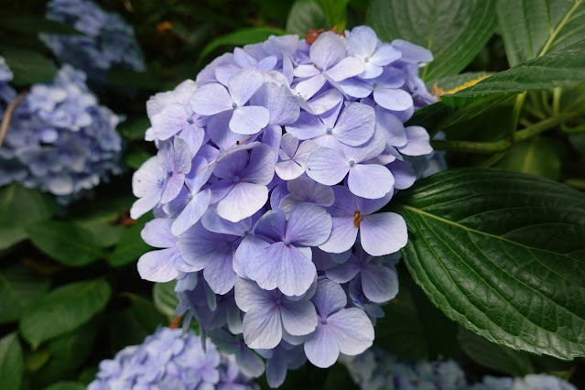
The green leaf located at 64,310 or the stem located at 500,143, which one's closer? the stem
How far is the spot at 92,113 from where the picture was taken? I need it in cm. 46.1 centimeters
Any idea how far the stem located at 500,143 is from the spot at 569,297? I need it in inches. 3.6 inches
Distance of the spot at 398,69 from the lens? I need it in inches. 10.1 inches
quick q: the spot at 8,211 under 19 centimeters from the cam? no
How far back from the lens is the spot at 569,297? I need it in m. 0.223 meters
